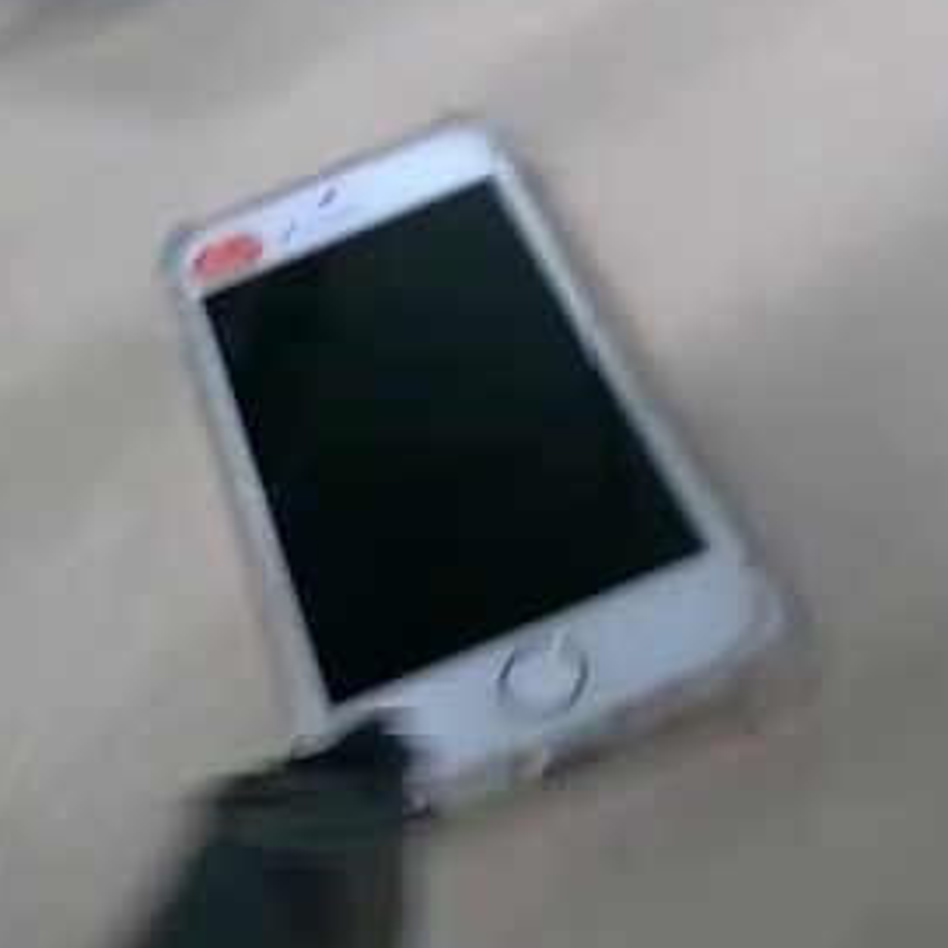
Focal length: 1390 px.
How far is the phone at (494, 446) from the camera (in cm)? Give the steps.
Actual size ~ 5.6 cm
Edges: (253, 545), (635, 390)
Apparent size = sqrt((635 - 253)**2 + (545 - 390)**2) = 412 px
Distance from the camera = focal length * actual size / apparent size = 1390 * 5.6 / 412 = 18.9 cm
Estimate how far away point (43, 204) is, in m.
0.247
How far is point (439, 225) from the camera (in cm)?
21.7
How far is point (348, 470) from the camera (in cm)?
19.1
